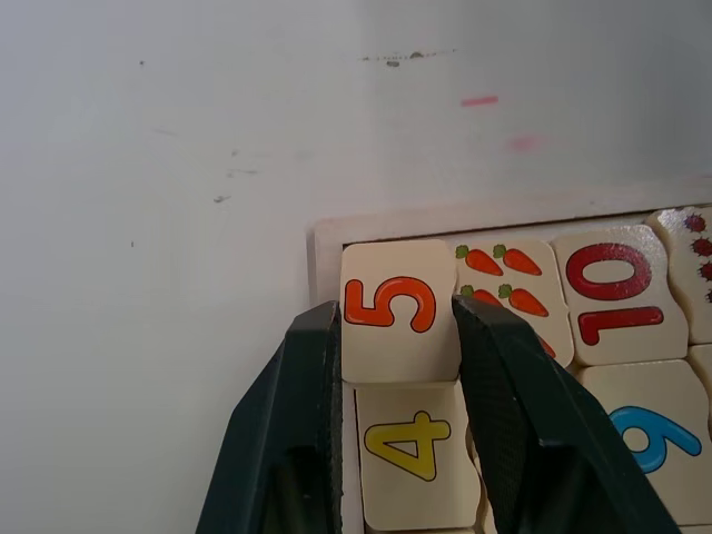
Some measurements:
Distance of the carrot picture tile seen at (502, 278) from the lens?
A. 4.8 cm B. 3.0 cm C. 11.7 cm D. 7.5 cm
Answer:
C. 11.7 cm
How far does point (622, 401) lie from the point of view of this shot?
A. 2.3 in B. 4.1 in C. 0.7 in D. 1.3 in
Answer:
B. 4.1 in
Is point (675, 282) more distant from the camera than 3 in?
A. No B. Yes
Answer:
B. Yes
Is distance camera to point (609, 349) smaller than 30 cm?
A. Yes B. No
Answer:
A. Yes
